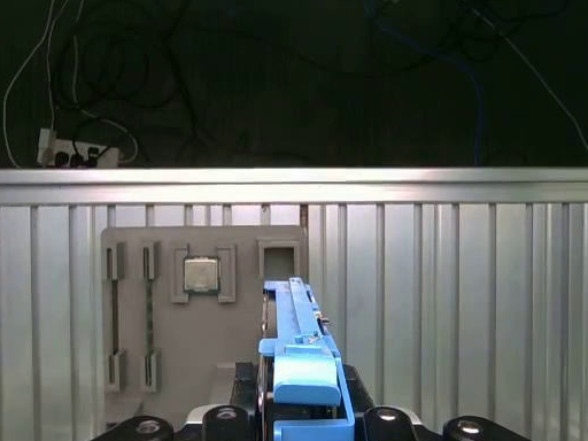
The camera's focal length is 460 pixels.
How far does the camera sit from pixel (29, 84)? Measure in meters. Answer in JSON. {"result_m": 1.25}
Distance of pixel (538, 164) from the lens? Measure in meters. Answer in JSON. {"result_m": 1.36}
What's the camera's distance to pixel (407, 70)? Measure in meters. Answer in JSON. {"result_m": 1.31}
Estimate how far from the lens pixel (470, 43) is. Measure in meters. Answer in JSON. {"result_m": 1.32}
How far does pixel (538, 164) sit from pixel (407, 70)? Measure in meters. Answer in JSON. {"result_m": 0.48}
